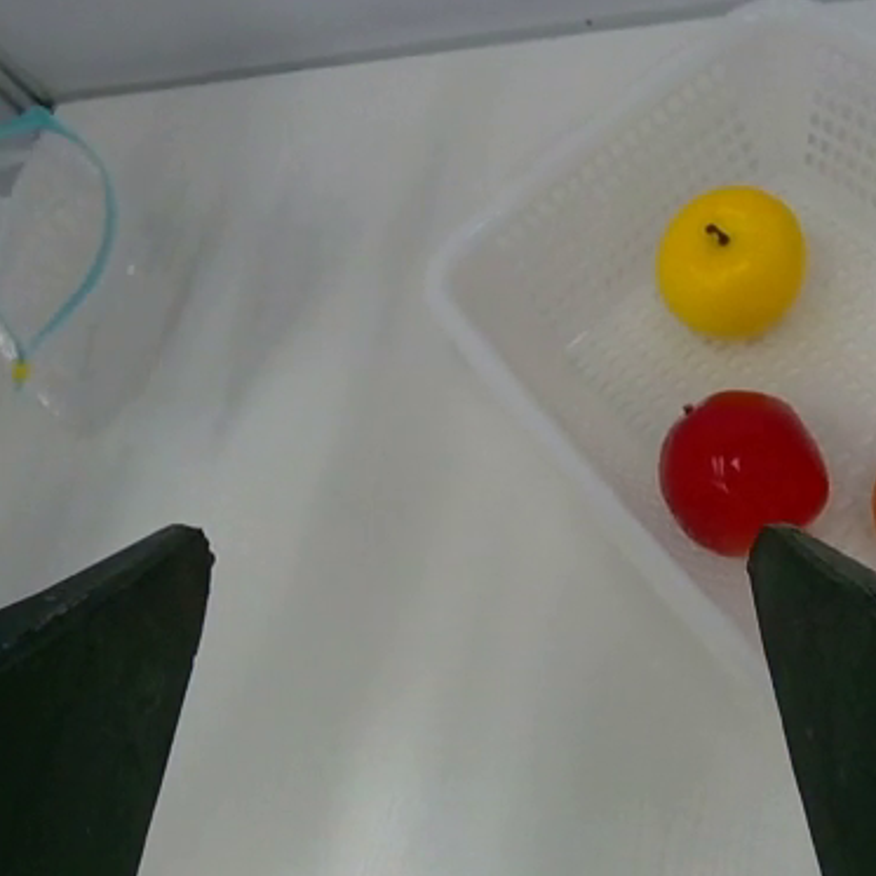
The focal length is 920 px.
is the white tray at (524,219) on the gripper's right side
Answer:
yes
Would a 20 centimeters advance of the TCP along its approach vector fall short of the yellow fruit at (731,261)?
Answer:
yes
How far is the white tray at (524,219) in front of your fingers, counting only the gripper's forward direction, in centimetres?
Answer:
approx. 32.9 centimeters
How far must the arm move sideways so the gripper is aligned with the yellow fruit at (731,261), in centimetres?
Answer:
12.3 centimeters right
